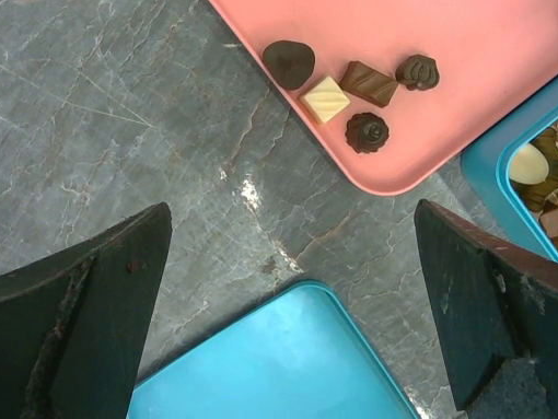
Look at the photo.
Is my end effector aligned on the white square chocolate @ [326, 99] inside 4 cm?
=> No.
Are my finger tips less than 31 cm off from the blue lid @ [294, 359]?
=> Yes.
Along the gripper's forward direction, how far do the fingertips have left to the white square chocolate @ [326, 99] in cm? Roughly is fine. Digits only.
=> 13
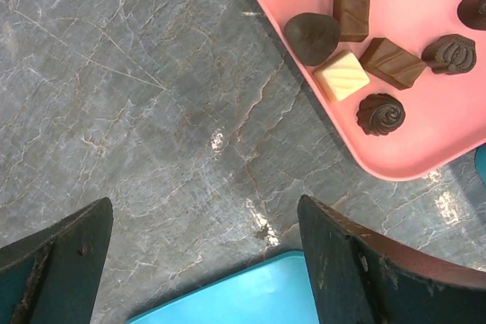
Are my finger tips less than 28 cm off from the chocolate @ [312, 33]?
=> Yes.
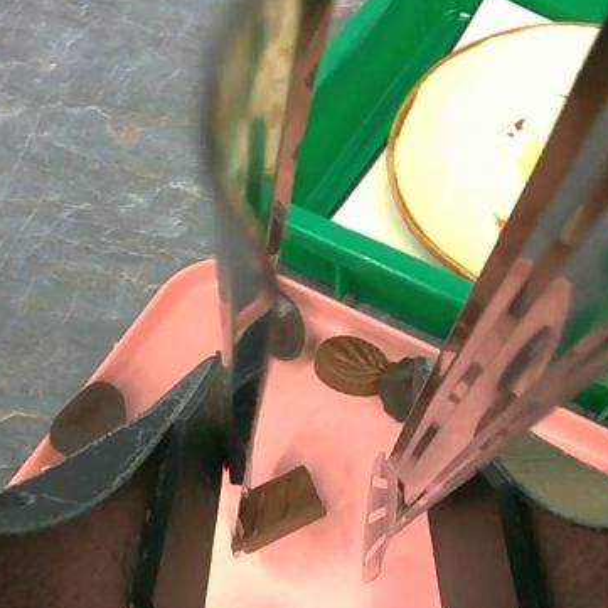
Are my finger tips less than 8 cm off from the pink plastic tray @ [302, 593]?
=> No.
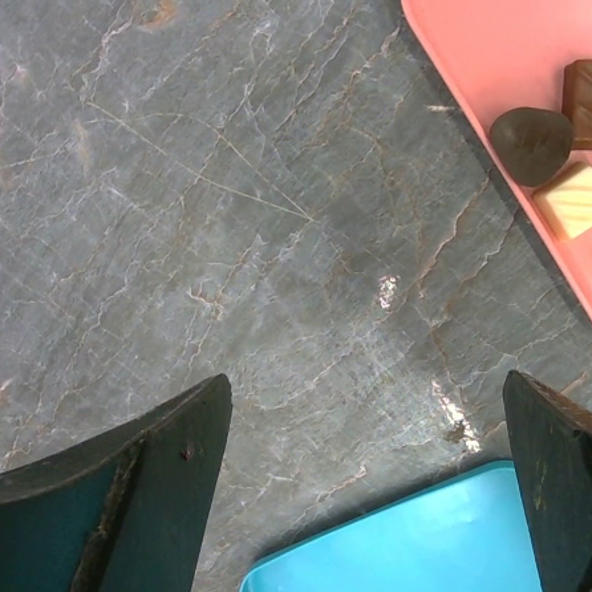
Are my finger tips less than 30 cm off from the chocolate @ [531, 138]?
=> Yes.
